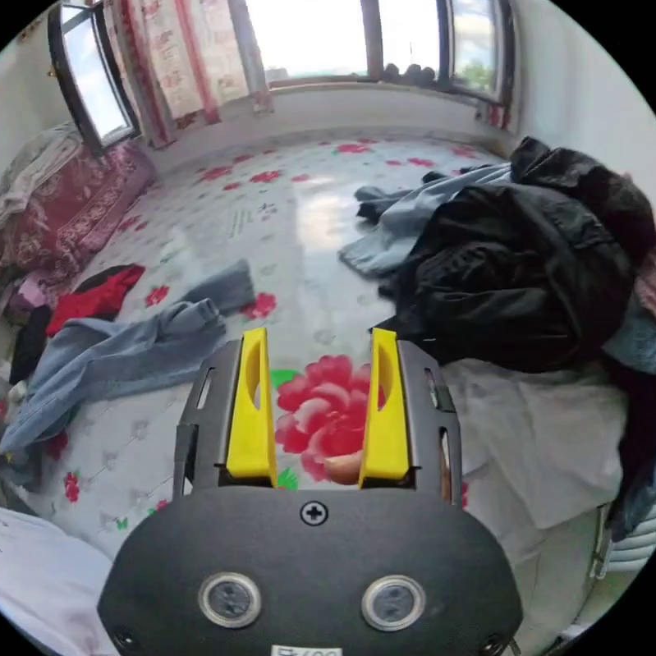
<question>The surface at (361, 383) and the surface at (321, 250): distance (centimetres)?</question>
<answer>31.6 centimetres</answer>
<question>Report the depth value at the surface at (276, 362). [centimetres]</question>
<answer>36.4 centimetres</answer>
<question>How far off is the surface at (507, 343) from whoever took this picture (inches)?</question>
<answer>9.6 inches</answer>
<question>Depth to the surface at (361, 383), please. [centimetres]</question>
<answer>33.7 centimetres</answer>
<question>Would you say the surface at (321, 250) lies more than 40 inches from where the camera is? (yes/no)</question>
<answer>no</answer>
